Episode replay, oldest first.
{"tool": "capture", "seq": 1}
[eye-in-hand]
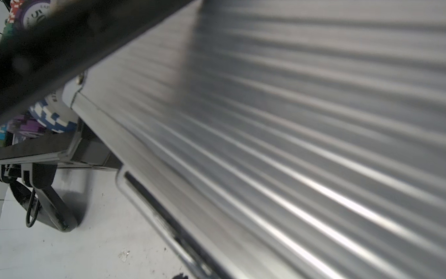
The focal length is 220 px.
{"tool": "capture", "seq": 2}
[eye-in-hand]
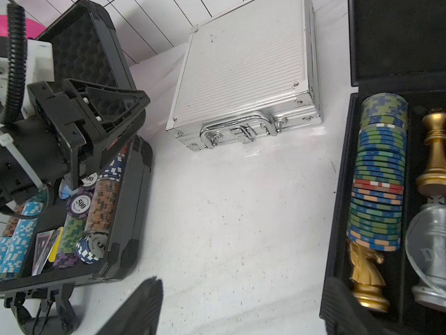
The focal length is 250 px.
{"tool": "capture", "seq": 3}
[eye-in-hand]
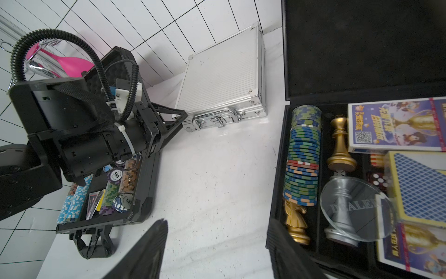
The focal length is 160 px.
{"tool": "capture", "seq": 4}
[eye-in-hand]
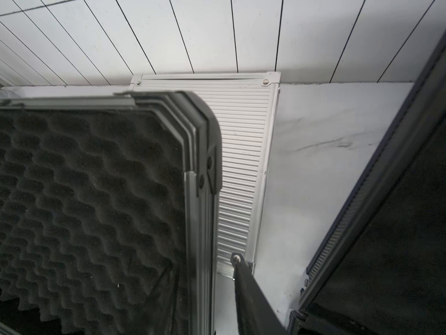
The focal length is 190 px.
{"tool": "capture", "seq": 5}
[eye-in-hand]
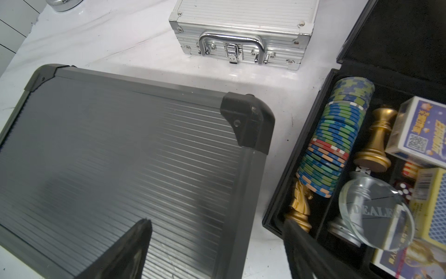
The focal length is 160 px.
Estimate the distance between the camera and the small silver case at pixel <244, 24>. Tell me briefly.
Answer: Close to 21.5 centimeters.
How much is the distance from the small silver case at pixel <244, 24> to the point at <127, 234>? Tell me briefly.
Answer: Looks like 25.0 centimeters.
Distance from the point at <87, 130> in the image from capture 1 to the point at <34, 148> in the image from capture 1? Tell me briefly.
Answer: Estimated: 7.8 centimeters.
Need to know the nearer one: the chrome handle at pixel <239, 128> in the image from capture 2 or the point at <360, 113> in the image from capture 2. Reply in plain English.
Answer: The point at <360, 113> in the image from capture 2, I think.
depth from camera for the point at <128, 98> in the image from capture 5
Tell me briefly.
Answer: 17.5 centimeters, roughly.
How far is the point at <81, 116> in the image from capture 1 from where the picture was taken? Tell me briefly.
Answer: Estimated at 12.5 centimeters.
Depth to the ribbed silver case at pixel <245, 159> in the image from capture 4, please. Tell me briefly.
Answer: The depth is 19.2 centimeters.
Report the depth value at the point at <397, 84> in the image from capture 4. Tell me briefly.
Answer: Estimated at 26.5 centimeters.
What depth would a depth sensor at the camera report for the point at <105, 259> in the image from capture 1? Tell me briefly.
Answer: Close to 17.4 centimeters.
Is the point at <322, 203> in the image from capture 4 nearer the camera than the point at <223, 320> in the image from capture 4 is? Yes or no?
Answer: no
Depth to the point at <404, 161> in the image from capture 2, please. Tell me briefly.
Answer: About 21.1 centimeters.
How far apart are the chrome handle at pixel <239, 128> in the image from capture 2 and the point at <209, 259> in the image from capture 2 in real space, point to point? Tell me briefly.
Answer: About 16.0 centimeters apart.
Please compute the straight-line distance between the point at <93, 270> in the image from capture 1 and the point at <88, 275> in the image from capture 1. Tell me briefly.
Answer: Around 0.9 centimeters, point to point.
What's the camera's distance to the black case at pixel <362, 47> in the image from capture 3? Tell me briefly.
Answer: Looks like 20.5 centimeters.
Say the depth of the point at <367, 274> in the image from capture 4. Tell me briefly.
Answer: I'd estimate 13.1 centimeters.
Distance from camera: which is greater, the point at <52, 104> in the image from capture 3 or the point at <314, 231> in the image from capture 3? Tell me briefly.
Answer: That's the point at <314, 231> in the image from capture 3.
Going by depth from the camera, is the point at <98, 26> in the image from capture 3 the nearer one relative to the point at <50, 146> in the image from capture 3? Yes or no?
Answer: no
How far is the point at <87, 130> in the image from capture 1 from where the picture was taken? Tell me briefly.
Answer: It's 13.2 centimeters away.
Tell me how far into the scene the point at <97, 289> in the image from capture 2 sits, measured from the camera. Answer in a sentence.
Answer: The camera is 40.7 centimeters from the point at <97, 289> in the image from capture 2.
